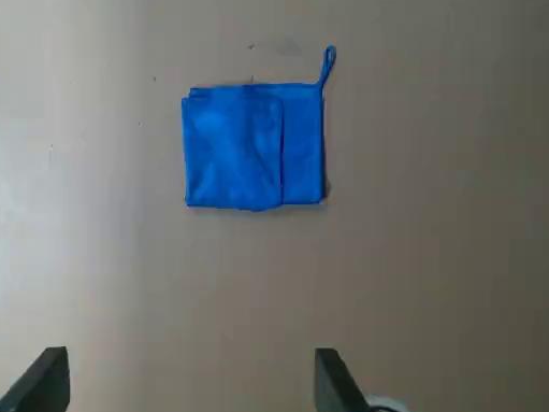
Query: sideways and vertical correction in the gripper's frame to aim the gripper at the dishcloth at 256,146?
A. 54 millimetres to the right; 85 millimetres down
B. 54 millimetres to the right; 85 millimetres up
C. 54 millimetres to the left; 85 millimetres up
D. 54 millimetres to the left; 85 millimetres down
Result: B. 54 millimetres to the right; 85 millimetres up
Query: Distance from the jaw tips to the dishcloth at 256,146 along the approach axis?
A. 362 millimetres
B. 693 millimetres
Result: A. 362 millimetres
